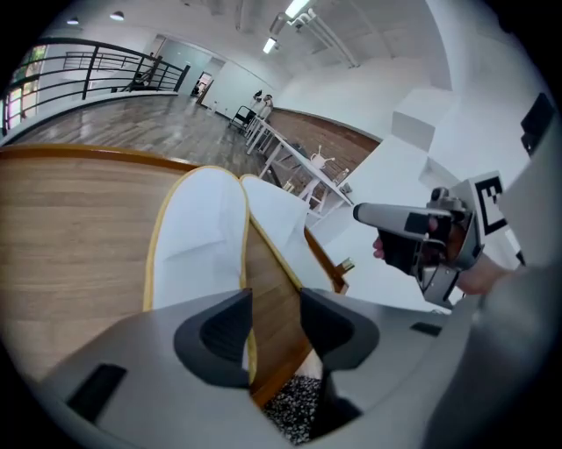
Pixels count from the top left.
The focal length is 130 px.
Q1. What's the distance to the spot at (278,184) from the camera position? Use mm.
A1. 2409

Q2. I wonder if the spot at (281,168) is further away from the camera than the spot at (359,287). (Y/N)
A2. Y

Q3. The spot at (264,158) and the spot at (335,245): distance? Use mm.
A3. 3100

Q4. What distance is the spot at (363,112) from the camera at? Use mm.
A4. 1136

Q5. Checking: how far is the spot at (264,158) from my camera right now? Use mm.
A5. 3312

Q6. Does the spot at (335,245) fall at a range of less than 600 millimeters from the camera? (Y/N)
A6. N

